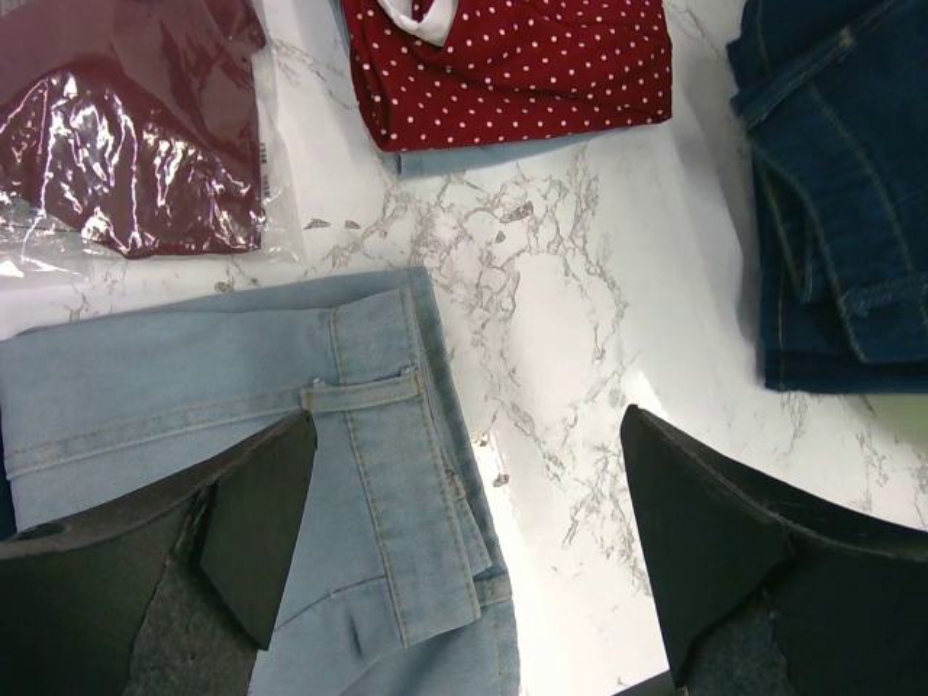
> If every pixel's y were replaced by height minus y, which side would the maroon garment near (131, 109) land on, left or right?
left
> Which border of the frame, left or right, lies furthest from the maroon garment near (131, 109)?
right
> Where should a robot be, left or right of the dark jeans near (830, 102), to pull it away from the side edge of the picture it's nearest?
left
